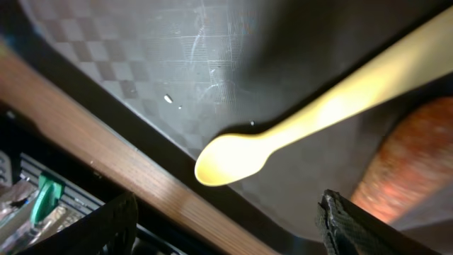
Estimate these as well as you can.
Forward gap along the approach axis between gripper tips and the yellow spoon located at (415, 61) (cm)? 1.7 cm.
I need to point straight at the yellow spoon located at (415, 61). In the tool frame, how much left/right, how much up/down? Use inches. Right 2.9 in, up 2.3 in.
